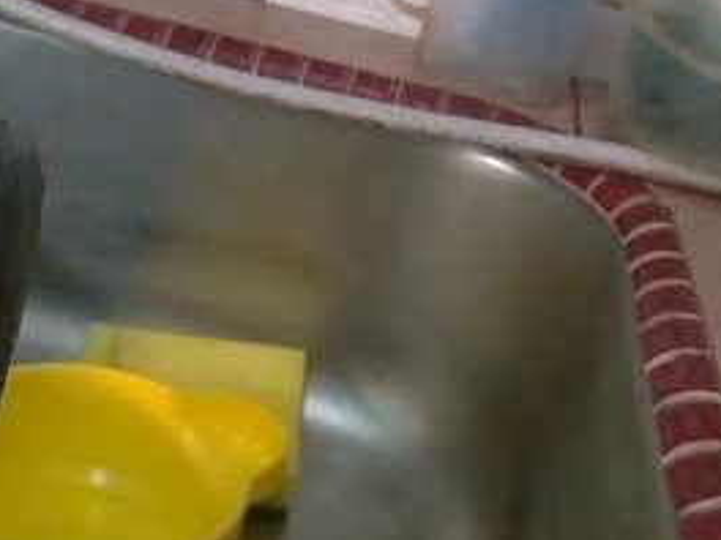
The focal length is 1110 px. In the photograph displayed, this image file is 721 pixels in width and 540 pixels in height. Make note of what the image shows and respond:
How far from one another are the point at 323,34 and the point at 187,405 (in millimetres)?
184

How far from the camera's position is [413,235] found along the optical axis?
0.441 metres

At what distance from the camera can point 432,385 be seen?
457mm

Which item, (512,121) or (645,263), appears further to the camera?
(512,121)

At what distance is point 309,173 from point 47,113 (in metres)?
0.113

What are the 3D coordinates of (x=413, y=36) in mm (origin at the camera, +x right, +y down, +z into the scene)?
(25, -108, 495)

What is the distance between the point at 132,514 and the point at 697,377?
176mm

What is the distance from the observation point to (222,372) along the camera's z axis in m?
0.458

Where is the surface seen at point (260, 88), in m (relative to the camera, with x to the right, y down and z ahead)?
(-0.039, -0.072, 0.421)

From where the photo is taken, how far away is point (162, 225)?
460 millimetres

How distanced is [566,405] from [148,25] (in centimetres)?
22.2

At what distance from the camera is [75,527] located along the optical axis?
344 mm

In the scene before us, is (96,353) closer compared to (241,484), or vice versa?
(241,484)

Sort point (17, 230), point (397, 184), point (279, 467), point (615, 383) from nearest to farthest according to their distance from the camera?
point (17, 230)
point (615, 383)
point (279, 467)
point (397, 184)

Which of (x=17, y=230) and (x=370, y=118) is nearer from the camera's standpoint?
(x=17, y=230)

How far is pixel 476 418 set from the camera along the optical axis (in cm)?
44.3

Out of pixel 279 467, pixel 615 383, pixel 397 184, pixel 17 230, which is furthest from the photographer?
pixel 397 184

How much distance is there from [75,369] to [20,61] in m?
0.134

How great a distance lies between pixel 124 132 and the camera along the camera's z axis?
1.456ft

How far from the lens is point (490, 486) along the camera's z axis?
16.78 inches

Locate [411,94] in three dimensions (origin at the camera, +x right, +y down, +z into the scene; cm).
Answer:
(2.0, -7.2, 43.9)

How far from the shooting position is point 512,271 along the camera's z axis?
421mm

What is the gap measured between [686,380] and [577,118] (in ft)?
0.539
